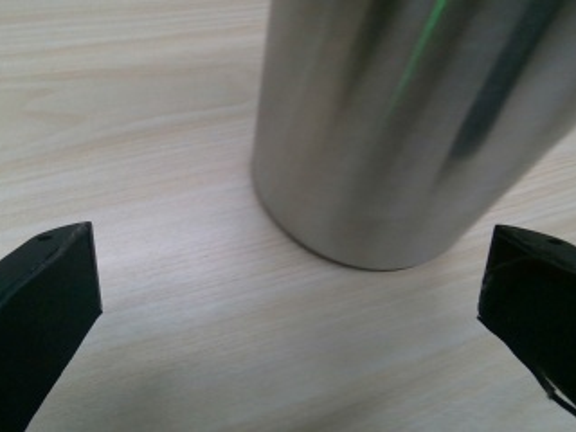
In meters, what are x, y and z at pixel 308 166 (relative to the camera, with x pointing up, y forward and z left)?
(0.014, 0.113, -0.006)

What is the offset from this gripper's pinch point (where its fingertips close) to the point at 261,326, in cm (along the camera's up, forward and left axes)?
(-2.8, 0.8, 0.8)

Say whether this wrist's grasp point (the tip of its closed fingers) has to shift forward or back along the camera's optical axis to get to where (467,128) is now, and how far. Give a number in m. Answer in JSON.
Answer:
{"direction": "back", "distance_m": 0.023}

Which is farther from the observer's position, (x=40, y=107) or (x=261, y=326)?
(x=40, y=107)

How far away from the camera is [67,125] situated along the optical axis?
0.153 metres

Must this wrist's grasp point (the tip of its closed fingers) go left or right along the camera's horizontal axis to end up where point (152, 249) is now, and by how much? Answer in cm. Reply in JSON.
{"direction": "left", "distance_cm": 4.6}

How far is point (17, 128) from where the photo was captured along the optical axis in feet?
0.487

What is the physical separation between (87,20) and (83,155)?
0.324 feet

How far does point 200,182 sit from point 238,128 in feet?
0.111

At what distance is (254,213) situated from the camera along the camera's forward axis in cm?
14.4

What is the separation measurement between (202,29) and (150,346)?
16.9 centimetres

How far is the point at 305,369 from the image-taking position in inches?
4.55

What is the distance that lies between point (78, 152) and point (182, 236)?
58 mm

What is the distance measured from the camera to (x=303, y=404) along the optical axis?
11.0 cm

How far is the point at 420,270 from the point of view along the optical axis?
142 mm

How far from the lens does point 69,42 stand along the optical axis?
184 millimetres

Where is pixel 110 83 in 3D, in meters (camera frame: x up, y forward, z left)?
(0.061, 0.172, 0.082)

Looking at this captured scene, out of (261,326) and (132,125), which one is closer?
(261,326)

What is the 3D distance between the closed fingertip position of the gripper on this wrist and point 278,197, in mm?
23

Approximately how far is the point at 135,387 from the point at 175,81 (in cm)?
13.4

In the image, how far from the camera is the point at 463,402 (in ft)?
0.388

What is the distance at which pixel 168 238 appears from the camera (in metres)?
0.132

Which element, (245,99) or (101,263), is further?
(245,99)

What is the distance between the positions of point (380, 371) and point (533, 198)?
10.6 cm

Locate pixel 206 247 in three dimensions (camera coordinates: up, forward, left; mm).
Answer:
(-11, 133, 28)
